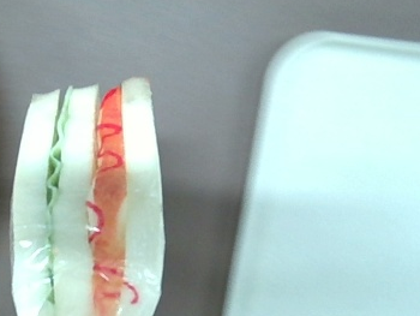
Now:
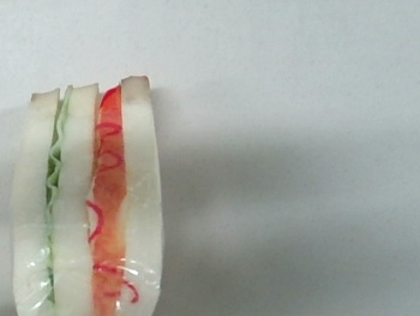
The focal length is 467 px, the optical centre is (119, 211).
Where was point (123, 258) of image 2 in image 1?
moved
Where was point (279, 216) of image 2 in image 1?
out of view
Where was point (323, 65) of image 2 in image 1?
out of view
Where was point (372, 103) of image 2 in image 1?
out of view
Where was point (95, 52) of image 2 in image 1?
out of view
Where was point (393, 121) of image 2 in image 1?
out of view
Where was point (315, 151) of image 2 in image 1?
out of view
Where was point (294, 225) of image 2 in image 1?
out of view
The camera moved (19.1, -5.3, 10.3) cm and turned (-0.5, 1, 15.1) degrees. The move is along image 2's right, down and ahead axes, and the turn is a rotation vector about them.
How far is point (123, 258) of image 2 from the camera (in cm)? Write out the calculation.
Match in image 1: it moved, so can't triangulate
Depth by eye ~ 14.1 cm
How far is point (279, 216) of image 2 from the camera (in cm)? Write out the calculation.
Match in image 1: out of view, so can't triangulate
Depth by eye ~ 22.2 cm
